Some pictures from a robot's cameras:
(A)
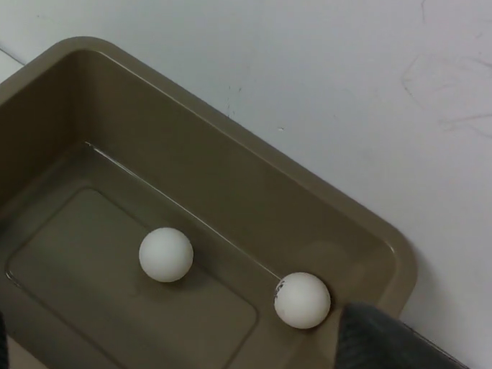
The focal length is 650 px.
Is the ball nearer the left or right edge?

left

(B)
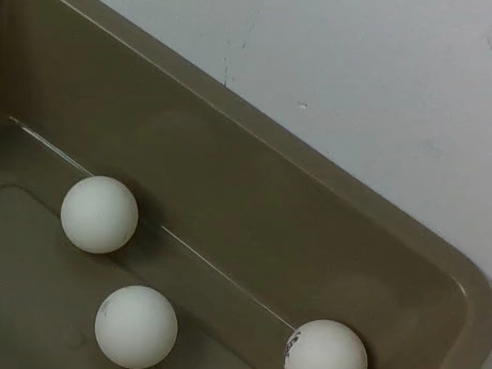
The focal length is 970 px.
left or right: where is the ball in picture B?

left

